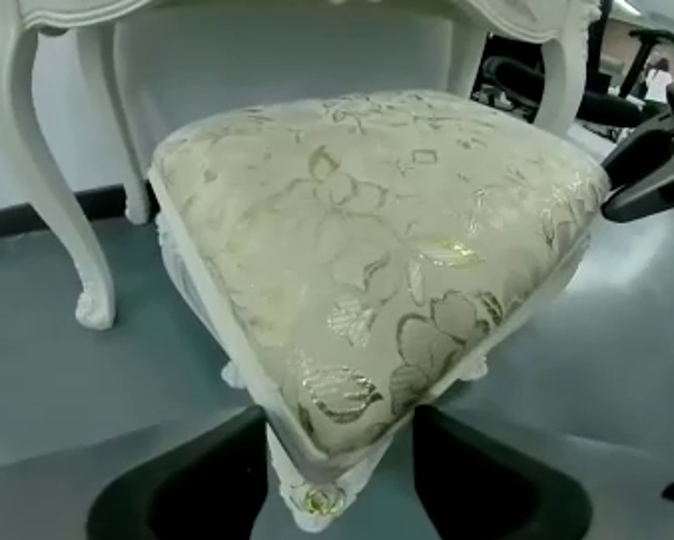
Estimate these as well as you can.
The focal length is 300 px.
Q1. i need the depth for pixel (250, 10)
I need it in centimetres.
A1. Somewhere near 57.0 centimetres.

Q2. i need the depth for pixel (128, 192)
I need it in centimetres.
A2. Somewhere near 72.4 centimetres.

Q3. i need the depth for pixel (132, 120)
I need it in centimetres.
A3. Somewhere near 66.3 centimetres.

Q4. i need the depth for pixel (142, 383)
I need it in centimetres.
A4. Somewhere near 48.6 centimetres.

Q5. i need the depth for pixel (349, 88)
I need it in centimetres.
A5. Somewhere near 77.2 centimetres.

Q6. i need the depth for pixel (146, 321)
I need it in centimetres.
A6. Somewhere near 57.5 centimetres.

